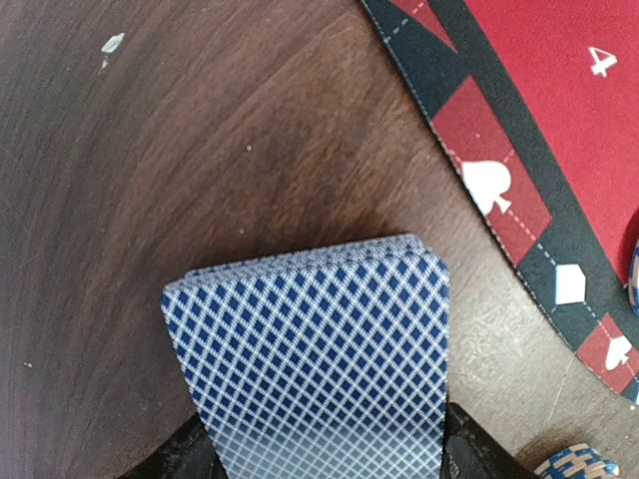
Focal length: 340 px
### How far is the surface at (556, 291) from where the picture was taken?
8.2cm.

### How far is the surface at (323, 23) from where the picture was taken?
7.1cm.

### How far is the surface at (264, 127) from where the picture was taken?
7.7cm.

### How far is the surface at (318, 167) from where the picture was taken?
7.9cm.

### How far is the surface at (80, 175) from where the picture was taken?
8.0cm.

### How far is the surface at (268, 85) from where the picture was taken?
7.5cm.

